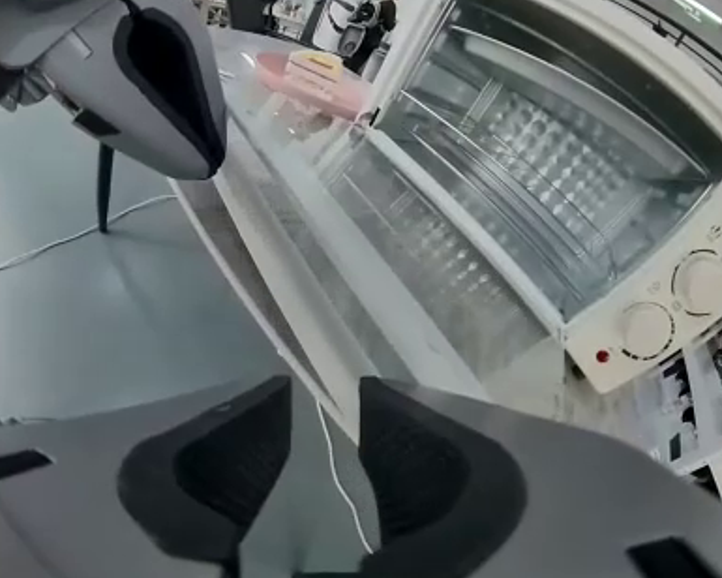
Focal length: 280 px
how much farther the spot at pixel (308, 81) is than the spot at pixel (235, 254): 195 mm.
range the spot at pixel (308, 81) to the spot at pixel (567, 346): 479 mm.
far object the spot at pixel (396, 154) vs the spot at pixel (195, 21): The spot at pixel (396, 154).
